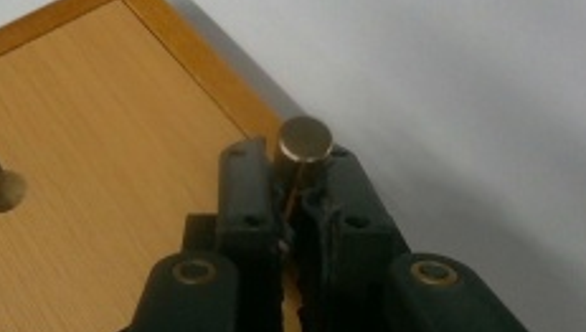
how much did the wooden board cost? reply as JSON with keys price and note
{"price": null, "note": "can't tell the cost from a photo"}

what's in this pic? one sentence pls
A black two-finger gripper holds a small metal cylinder near the edge of a wooden board, with a plain pale surface beside it.

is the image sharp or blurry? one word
Blurry

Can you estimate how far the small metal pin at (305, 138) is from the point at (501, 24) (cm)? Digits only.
7.9

